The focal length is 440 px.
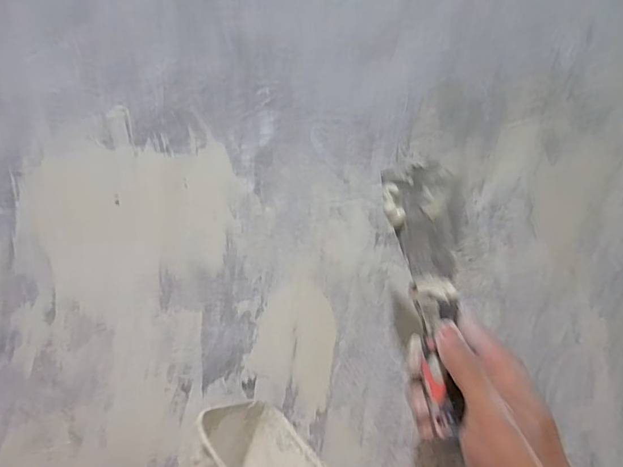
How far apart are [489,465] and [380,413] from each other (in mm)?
184

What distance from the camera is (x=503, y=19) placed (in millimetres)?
433

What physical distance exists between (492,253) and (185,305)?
0.30 m

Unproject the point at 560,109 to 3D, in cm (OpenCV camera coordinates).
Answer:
(25.5, -12.7, 43.4)

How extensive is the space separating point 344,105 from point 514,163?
0.588 feet

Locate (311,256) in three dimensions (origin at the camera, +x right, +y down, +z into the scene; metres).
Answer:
(0.001, 0.022, 0.418)

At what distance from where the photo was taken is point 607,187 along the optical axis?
17.03 inches

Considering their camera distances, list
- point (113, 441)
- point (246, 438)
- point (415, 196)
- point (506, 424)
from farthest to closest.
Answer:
point (113, 441) → point (246, 438) → point (415, 196) → point (506, 424)

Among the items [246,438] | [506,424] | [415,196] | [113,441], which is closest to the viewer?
[506,424]

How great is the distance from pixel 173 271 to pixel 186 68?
0.625 ft

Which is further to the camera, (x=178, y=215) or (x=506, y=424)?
(x=178, y=215)

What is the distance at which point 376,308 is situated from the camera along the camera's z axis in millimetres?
418

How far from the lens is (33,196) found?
16.21 inches

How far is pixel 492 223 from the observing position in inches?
16.86

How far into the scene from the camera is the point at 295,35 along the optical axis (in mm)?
427

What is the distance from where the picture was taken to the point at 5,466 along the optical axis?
40.0 centimetres

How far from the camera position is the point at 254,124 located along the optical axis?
1.388 ft

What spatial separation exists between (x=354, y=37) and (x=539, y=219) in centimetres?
25.7

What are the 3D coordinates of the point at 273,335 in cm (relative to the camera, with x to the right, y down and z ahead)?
(-3.5, 9.5, 41.5)

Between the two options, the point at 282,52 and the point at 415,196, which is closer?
the point at 415,196

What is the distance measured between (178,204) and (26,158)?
0.14 metres

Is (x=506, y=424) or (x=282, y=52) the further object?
(x=282, y=52)

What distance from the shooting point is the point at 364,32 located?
1.403ft
